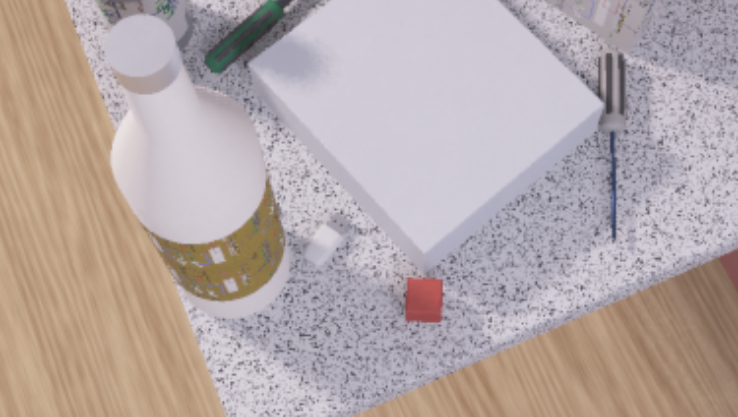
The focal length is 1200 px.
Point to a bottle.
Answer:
[195,176]

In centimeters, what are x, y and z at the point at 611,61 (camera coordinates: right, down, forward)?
(16.8, -10.2, 82.2)

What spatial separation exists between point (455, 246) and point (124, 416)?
0.994 metres

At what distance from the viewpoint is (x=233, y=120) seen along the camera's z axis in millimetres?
604

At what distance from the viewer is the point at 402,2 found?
812 mm

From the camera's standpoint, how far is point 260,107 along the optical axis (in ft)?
2.746

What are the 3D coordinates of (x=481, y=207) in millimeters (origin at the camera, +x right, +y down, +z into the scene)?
(72, -1, 759)

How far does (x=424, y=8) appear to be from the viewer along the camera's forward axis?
0.810 m

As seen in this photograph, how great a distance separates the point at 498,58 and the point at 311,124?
13.3 cm

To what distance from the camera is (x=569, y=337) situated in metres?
1.688

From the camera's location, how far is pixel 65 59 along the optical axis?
1.863m

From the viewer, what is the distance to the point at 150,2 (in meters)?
0.781

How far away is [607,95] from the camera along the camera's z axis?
81.4 centimetres
